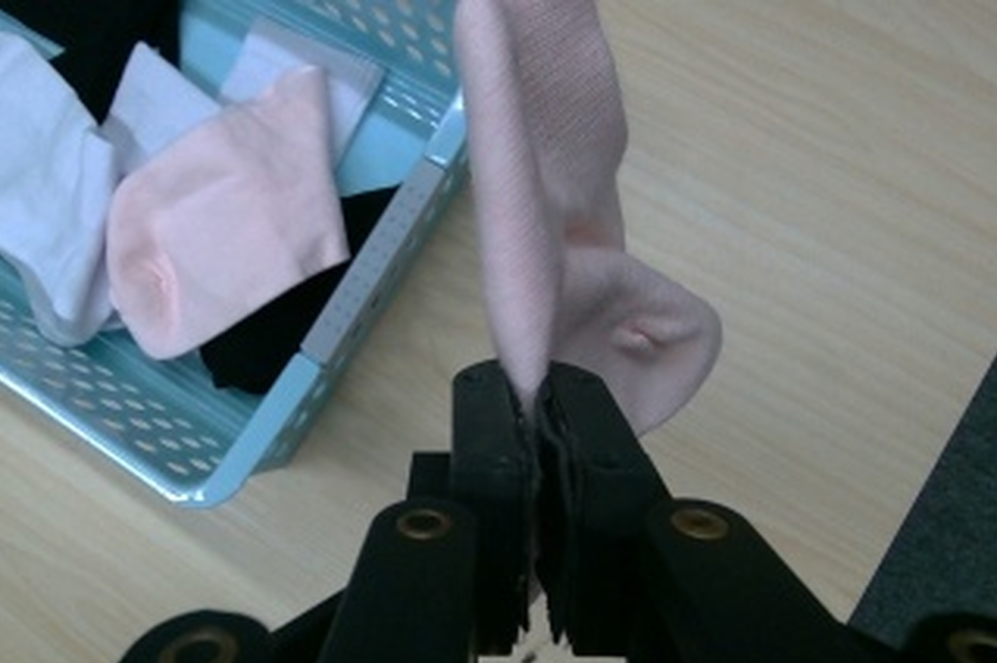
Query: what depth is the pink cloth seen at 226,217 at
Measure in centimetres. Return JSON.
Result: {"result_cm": 28.8}
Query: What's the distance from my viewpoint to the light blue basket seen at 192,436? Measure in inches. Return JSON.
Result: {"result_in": 11.3}
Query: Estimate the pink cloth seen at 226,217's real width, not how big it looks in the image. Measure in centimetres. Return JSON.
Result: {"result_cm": 7.6}
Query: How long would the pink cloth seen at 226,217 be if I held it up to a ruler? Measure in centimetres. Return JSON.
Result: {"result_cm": 11.0}
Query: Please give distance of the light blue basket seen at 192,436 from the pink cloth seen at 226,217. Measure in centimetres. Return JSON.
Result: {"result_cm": 9.4}
